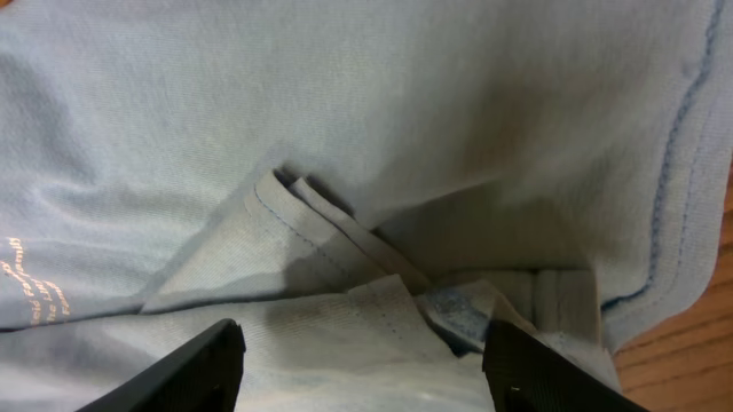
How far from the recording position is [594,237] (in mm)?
110

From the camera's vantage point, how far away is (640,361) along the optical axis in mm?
128

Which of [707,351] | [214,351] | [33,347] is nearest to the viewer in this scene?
[214,351]

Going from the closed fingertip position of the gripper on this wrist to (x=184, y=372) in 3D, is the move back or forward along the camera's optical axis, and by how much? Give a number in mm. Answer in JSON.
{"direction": "back", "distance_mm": 29}

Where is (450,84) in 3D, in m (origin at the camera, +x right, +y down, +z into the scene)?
(0.025, -0.034, 0.106)

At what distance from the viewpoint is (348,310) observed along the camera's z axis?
0.116 m

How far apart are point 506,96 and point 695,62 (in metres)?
0.045

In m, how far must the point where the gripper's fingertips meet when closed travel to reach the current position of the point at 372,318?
0.020

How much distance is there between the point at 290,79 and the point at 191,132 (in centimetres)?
4.2

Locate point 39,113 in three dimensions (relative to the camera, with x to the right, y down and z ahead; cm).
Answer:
(-12.2, -3.4, 13.8)

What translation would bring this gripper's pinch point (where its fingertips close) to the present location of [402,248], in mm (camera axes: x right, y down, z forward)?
(14, -20, 32)

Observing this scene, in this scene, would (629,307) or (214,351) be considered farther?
(629,307)

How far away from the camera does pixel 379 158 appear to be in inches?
4.58

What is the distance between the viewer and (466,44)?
10.1 cm

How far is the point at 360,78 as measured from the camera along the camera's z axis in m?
0.110

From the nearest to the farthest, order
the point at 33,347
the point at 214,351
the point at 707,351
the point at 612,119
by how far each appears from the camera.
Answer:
1. the point at 214,351
2. the point at 612,119
3. the point at 707,351
4. the point at 33,347

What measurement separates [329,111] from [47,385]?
0.182 m

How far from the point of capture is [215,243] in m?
0.133

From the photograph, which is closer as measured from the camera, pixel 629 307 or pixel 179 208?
pixel 629 307

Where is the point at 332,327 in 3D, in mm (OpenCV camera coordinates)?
(-10, 40, 119)

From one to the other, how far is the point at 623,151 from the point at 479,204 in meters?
0.041

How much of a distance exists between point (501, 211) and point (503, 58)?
1.76 inches

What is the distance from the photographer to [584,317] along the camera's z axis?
0.107 m

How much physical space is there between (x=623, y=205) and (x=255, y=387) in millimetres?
139

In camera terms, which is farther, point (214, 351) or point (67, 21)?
point (67, 21)

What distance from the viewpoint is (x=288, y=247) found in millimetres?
127

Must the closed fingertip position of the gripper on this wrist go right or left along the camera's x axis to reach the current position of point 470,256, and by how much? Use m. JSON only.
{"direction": "right", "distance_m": 0.035}
